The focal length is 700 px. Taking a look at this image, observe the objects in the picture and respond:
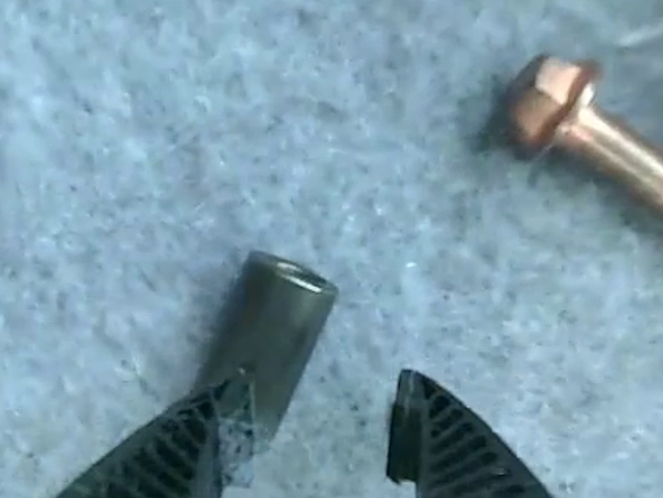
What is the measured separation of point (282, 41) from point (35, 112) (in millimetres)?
50

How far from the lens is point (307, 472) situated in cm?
14.1

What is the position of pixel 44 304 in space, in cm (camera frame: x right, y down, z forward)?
(-5.8, 1.1, 14.0)

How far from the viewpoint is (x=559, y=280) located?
0.14 meters

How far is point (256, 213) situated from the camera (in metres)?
0.14

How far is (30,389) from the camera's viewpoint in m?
0.14

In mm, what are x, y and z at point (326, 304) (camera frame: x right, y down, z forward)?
(-1, 10, 131)

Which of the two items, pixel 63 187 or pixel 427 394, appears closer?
pixel 427 394

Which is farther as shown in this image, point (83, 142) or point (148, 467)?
point (83, 142)

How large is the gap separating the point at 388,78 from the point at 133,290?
65 mm

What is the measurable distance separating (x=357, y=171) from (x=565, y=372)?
0.186 ft

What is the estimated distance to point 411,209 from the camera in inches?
5.36

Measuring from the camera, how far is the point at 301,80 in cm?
13.4

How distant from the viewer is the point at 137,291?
0.14 m

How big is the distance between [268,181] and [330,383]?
42 millimetres

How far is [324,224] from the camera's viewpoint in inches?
5.38

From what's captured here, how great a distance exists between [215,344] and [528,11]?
86 millimetres

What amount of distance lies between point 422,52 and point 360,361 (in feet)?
0.20

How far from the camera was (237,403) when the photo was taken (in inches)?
4.40

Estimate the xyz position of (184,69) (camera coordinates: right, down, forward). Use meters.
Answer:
(-0.028, -0.035, 0.135)

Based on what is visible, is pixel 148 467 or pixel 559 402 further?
pixel 559 402
